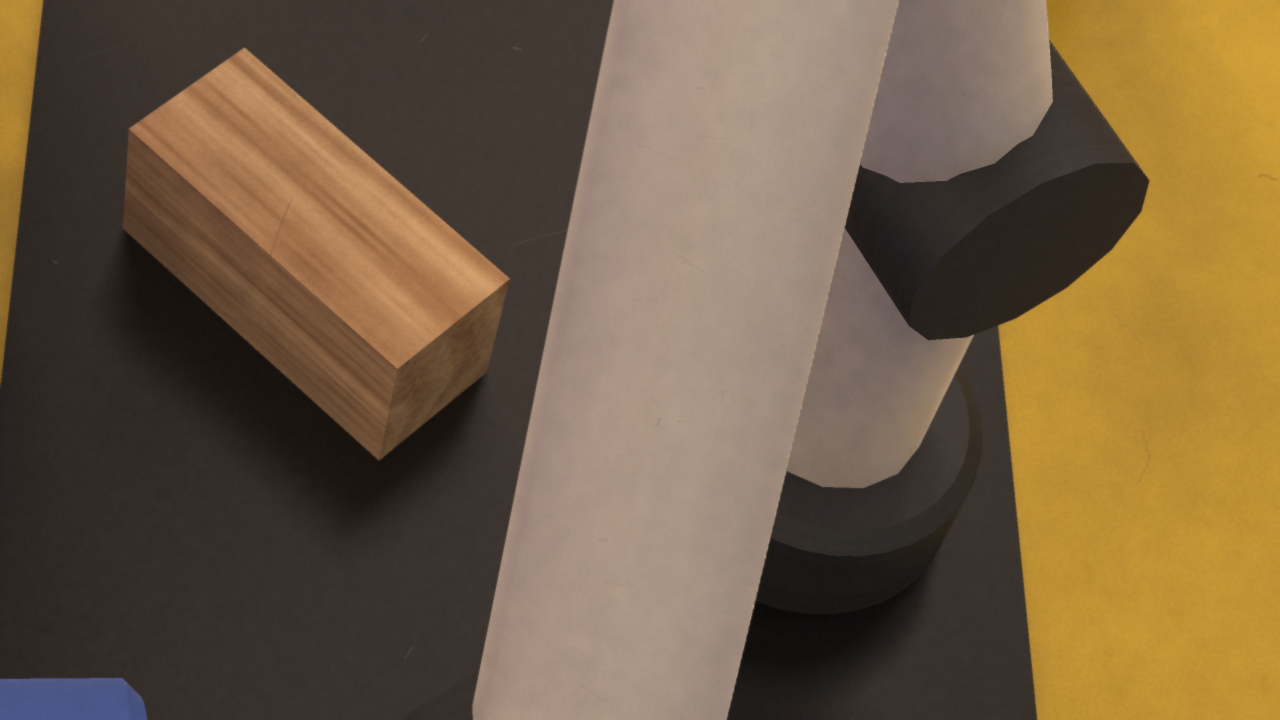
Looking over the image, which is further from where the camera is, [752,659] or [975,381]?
[975,381]

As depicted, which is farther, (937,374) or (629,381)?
(937,374)

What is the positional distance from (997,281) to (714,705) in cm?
13.7

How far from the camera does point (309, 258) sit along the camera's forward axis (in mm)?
666

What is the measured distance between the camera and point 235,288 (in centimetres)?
68.6

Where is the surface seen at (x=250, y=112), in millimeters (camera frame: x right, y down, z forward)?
(-88, -56, 685)

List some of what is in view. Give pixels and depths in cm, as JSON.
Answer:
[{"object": "block", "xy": [311, 251], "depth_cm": 66.7}]

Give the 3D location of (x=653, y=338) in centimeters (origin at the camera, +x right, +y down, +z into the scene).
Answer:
(0.2, -0.3, 44.5)

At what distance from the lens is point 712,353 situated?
17.54 inches

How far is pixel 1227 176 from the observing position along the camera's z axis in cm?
77.8

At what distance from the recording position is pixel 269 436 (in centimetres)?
68.6

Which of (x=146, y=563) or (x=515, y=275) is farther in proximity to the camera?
(x=515, y=275)

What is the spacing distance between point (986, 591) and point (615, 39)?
286mm

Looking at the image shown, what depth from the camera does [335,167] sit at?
681 millimetres

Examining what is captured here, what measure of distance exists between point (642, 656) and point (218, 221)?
0.24 m

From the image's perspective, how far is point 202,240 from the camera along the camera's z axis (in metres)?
0.68

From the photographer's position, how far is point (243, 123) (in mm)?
683

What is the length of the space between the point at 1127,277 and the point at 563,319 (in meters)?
0.33
